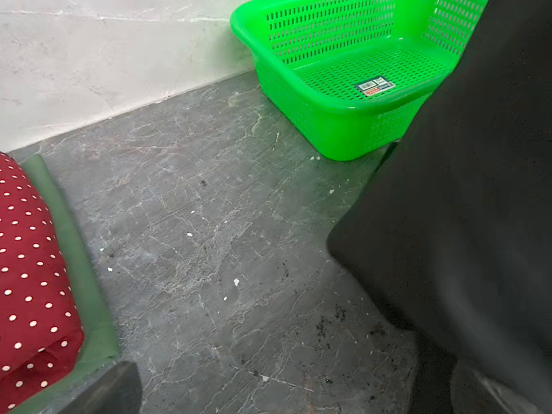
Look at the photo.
Can you tell me which is farther away, point (170,71) or the grey marbled floor seen at (210,251)?

Point (170,71)

Tell me how far into the scene point (225,200) sits, measured from the camera.

13.8 in

What's the depth to point (162,102)?

18.4 in

Tell me how far into the scene point (248,20) sits, measured from the camera.

16.5 in

nearer the camera? point (130,154) or point (139,329)

Point (139,329)

How far does the camera sit from point (124,106)?

18.1 in

